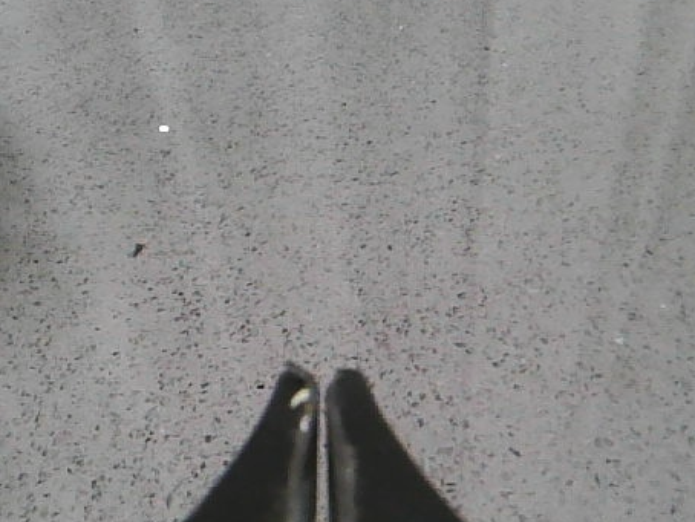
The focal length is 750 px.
<question>From this vantage point, how far off is pixel x=146, y=45? No need to be exact.</question>
<answer>0.46 meters.</answer>
<question>Okay, how far behind pixel x=175, y=507 does pixel x=611, y=92 sit? No need to be exact.</question>
<answer>0.15 meters.</answer>
<question>Looking at this photo, what's the depth of pixel x=63, y=196? No need to be exact.</question>
<answer>0.35 meters.</answer>
<question>Which one's further back, pixel x=501, y=270 or pixel x=250, y=161?</question>
<answer>Pixel x=250, y=161.</answer>
<question>Range to pixel x=660, y=201? No need to be exact.</question>
<answer>0.33 meters.</answer>
